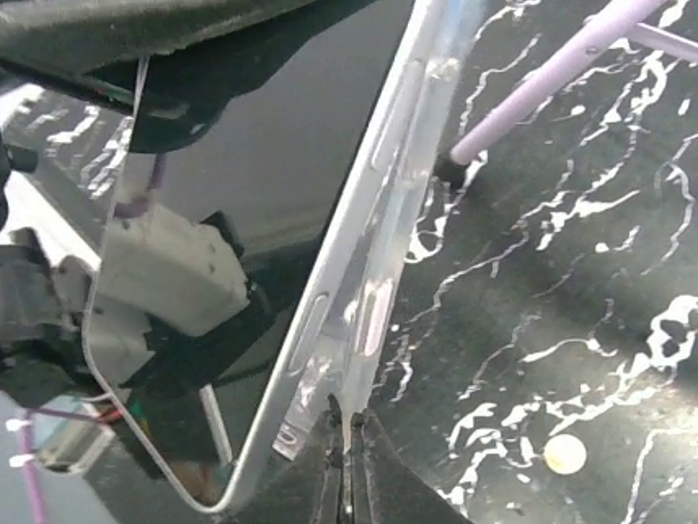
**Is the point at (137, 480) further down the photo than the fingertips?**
yes

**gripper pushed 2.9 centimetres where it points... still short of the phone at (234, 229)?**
no

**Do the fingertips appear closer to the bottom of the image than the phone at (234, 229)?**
yes

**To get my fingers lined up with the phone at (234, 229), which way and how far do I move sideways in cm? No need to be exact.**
left by 2 centimetres

